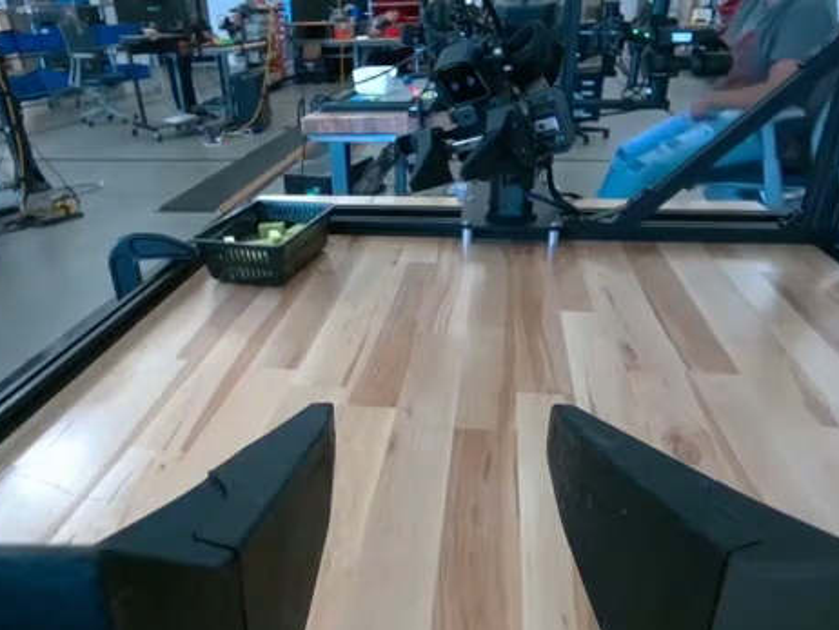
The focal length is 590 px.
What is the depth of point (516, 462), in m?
0.39
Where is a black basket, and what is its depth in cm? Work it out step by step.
Pixel: (242, 264)
Edge pixels: (195, 243), (324, 243)
Apparent size = 324 - 195 = 129 px
Actual size ≈ 15.1 cm
Depth = focal length · actual size / apparent size = 590 · 15.1 / 129 = 69.1 cm
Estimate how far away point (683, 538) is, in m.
0.07
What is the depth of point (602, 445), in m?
0.09
